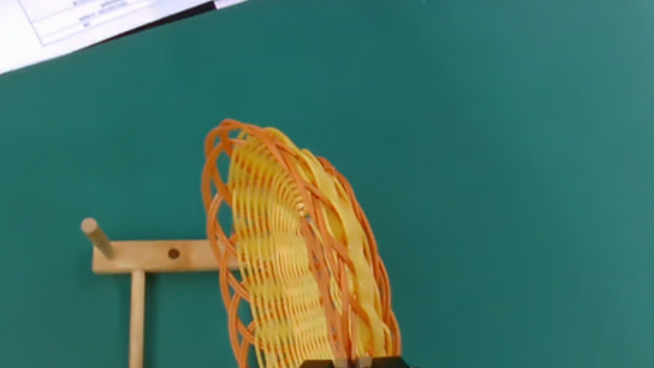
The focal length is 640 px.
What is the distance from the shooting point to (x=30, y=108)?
0.518 meters

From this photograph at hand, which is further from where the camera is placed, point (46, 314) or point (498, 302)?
point (498, 302)

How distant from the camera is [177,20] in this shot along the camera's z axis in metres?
0.565

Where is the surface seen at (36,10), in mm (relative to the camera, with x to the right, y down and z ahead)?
(-238, -142, 544)

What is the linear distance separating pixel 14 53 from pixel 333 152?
0.874 feet

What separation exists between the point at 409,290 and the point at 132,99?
0.905 ft

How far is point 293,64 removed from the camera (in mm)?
572

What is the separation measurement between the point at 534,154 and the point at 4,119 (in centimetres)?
44.8

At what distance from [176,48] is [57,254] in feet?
0.640

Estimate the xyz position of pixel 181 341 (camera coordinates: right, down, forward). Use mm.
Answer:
(-108, 118, 480)

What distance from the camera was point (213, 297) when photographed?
49.4cm

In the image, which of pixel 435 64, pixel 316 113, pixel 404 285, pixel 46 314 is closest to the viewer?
pixel 46 314

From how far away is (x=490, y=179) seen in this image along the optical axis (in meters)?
0.570

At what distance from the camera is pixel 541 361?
0.524 meters

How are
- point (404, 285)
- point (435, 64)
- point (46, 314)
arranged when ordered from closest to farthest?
point (46, 314)
point (404, 285)
point (435, 64)

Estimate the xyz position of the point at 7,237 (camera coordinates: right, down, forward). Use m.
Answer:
(-0.234, 0.039, 0.483)

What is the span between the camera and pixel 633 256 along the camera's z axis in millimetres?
570

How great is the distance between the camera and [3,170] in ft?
1.634

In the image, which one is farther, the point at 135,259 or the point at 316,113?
the point at 316,113

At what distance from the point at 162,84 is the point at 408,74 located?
8.57 inches

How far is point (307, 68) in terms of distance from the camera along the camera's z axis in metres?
0.572

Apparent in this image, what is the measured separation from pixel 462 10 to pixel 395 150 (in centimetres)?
16.8

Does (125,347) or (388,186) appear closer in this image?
(125,347)
